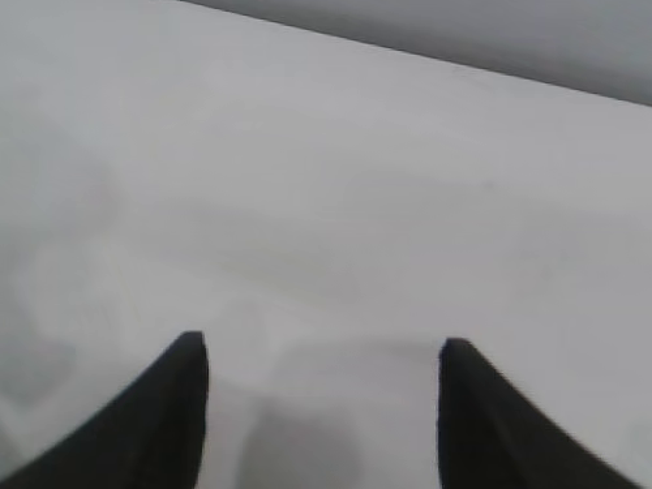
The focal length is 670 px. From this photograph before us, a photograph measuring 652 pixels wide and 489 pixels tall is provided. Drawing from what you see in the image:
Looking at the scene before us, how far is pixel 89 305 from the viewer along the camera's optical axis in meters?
0.292

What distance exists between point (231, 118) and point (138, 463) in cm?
27.6

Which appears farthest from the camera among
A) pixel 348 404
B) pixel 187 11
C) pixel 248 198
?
pixel 187 11

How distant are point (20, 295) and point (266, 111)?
143 mm

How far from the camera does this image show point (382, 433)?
0.260m

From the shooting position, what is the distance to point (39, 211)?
1.053 feet

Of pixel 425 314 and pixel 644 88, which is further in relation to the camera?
pixel 644 88

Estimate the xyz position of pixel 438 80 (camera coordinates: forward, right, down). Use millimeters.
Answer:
(346, 59, -86)

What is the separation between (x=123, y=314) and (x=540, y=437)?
9.07 inches

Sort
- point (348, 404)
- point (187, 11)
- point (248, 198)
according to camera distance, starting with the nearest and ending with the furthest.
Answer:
1. point (348, 404)
2. point (248, 198)
3. point (187, 11)

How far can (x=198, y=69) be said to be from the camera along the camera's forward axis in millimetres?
357

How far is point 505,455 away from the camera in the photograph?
0.089 metres

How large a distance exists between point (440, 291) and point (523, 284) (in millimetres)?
36

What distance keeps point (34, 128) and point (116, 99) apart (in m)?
0.045

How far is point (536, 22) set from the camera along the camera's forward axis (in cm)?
35.7

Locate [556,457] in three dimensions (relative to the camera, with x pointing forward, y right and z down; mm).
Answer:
(85, 29, 26)

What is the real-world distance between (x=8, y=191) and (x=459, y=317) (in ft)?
0.732

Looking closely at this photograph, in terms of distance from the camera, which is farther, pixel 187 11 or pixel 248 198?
pixel 187 11

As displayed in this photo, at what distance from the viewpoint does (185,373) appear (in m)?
0.102

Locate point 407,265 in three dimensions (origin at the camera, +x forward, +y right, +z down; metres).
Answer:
(0.298, 0.036, 0.009)

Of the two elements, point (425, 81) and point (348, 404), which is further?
point (425, 81)

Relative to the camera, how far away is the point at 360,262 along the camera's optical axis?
30.0 cm

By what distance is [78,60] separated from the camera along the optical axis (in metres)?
0.370
